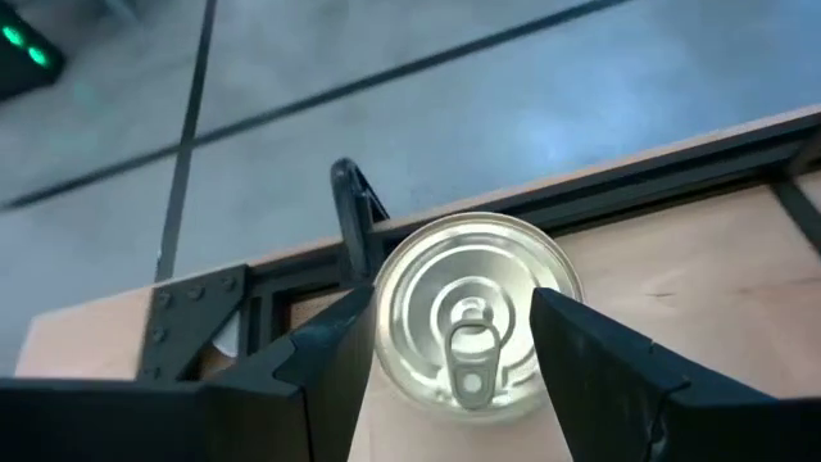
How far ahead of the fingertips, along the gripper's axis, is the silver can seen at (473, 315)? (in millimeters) 45 millimeters
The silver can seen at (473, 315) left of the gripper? no
